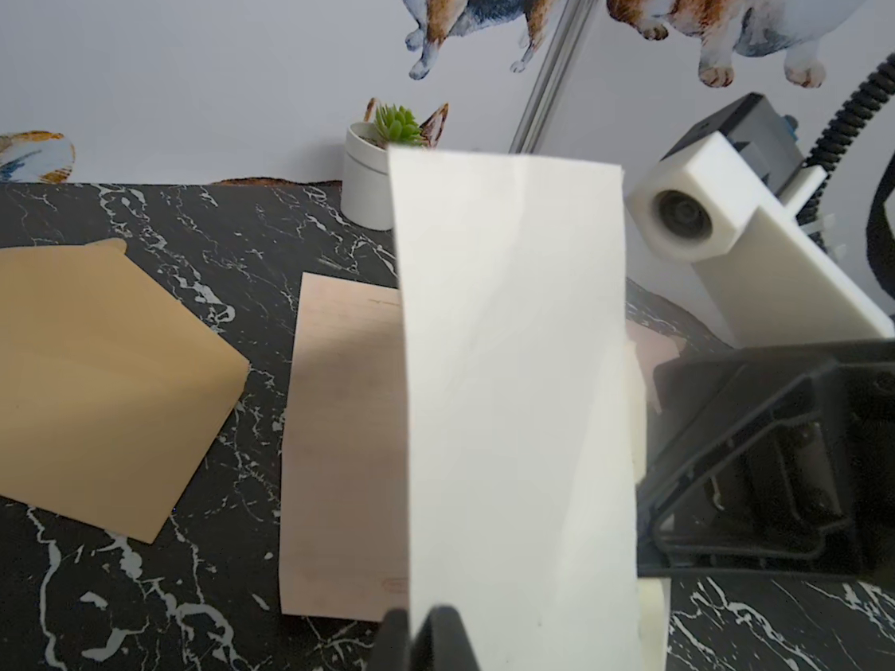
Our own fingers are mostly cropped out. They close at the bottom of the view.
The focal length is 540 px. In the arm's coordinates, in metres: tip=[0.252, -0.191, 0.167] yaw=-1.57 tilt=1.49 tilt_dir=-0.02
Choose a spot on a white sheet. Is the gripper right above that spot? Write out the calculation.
White sheet: at (513, 261)
Spot straight below the gripper: (425, 635)
Gap right in the image ≈ 0.000 m
Gap up in the image ≈ 0.038 m
Image right, in the arm's axes = (cos(yaw), sin(yaw)) = (cos(-1.57), sin(-1.57)) = (0.001, -1.000)
Image up, in the arm's axes = (-sin(yaw), cos(yaw)) = (1.000, 0.001)
Move = gap right × image right + gap up × image up = 0.000 × (0.001, -1.000) + 0.038 × (1.000, 0.001) = (0.038, 0.000) m
New position = tip + move = (0.252, -0.191) + (0.038, 0.000) = (0.290, -0.191) m
Length of the move = √(0.038² + 0.000²) = 0.038 m
Lined up (within 0.02 m)? 0.038 ≥ 0.02, so no
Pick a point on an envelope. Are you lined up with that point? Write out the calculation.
Envelope: at (24, 371)
Spot straight below the gripper: (425, 635)
Gap right in the image ≈ -0.190 m
Gap up in the image ≈ 0.193 m
Image right, in the arm's axes = (cos(yaw), sin(yaw)) = (cos(-1.57), sin(-1.57)) = (0.001, -1.000)
Image up, in the arm's axes = (-sin(yaw), cos(yaw)) = (1.000, 0.001)
Move = gap right × image right + gap up × image up = -0.190 × (0.001, -1.000) + 0.193 × (1.000, 0.001) = (0.193, 0.190) m
New position = tip + move = (0.252, -0.191) + (0.193, 0.190) = (0.445, -0.001) m
Length of the move = √(0.193² + 0.190²) = 0.271 m
Lined up (within 0.02 m)? 0.271 ≥ 0.02, so no
